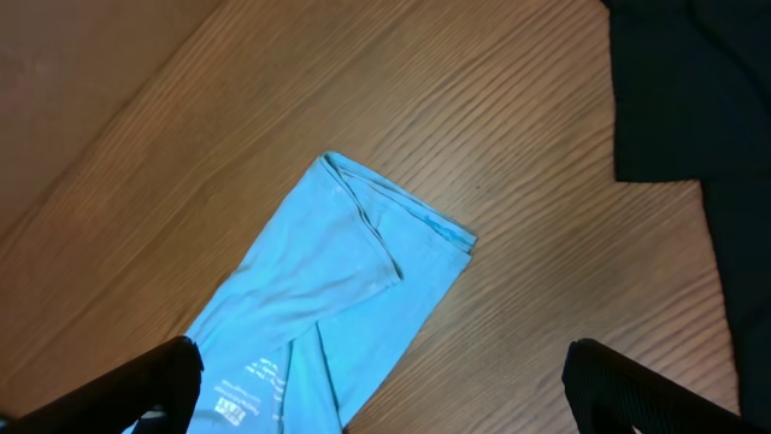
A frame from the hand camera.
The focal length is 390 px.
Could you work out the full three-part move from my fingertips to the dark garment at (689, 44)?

Right 26.1 centimeters; up 6.7 centimeters; forward 29.2 centimeters.

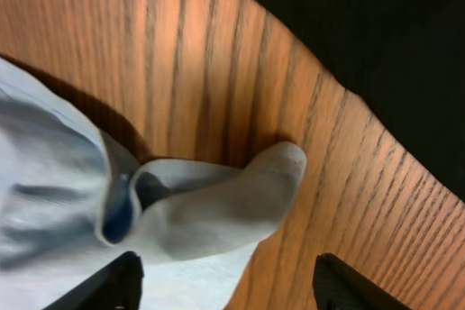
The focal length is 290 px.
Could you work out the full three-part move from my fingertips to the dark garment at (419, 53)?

Right 5.9 centimeters; up 6.4 centimeters; forward 2.3 centimeters.

